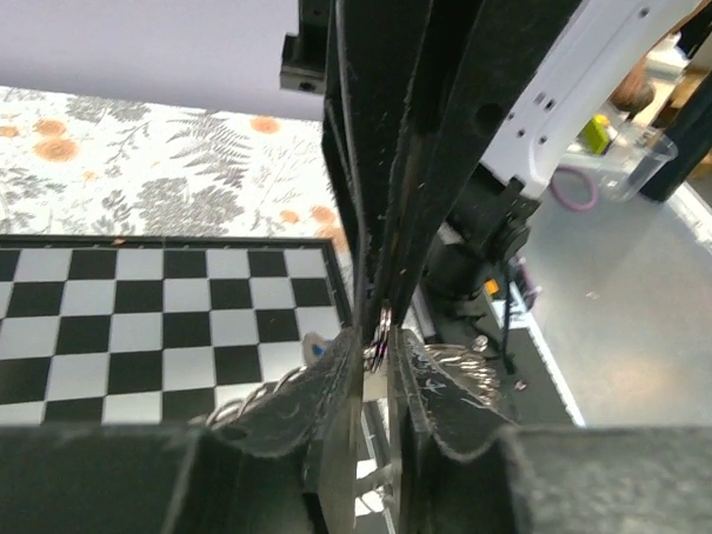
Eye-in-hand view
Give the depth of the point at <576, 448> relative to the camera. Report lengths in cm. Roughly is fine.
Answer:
3 centimeters
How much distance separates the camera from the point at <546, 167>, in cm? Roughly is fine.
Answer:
41 centimeters
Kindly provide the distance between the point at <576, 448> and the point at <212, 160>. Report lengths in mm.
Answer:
601 millimeters
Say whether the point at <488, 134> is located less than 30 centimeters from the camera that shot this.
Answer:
yes
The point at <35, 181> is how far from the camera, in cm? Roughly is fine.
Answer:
50 centimeters
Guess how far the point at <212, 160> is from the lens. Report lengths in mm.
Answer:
589 millimeters
